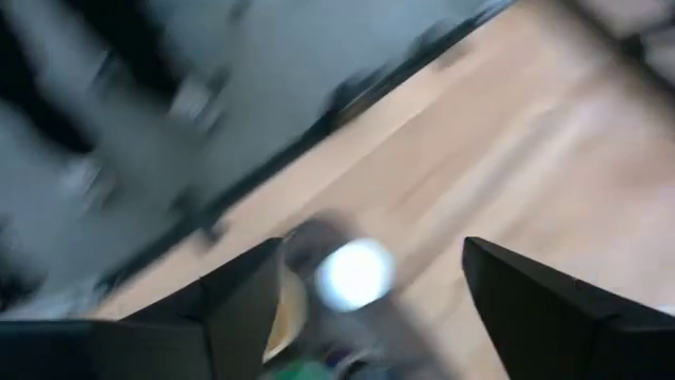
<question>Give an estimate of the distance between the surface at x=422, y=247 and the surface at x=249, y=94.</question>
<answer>Roughly 100.9 centimetres in a straight line.</answer>
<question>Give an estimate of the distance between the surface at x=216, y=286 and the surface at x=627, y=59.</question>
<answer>Roughly 67.9 centimetres in a straight line.</answer>
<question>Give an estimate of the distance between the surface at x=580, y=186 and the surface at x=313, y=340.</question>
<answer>Roughly 38.0 centimetres in a straight line.</answer>
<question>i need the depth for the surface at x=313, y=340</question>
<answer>Roughly 30.6 centimetres from the viewpoint.</answer>
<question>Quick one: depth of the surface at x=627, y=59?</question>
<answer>51.4 centimetres from the camera.</answer>
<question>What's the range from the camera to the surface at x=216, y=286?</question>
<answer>I'd say 7.0 centimetres.</answer>
